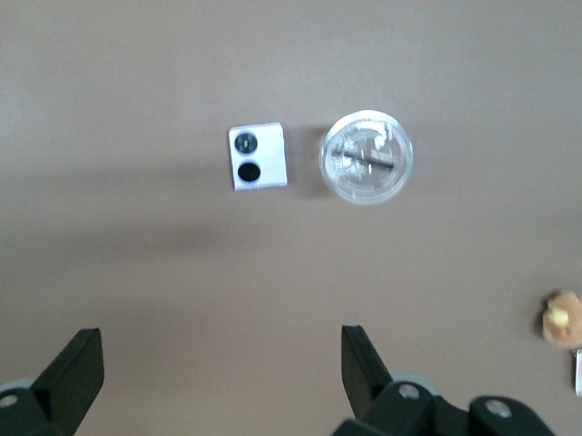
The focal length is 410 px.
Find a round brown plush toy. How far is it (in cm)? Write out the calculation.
Location: (562, 320)
Edges: (562, 291), (562, 347)
Span in the image = 347 − 291 = 56 px
Actual span ≈ 7.9 cm
Distance from the camera = focal length × actual span / span in the image = 410 × 7.9 / 56 = 57.8 cm
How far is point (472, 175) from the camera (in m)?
0.569
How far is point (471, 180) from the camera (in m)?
0.570
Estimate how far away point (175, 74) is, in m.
0.554
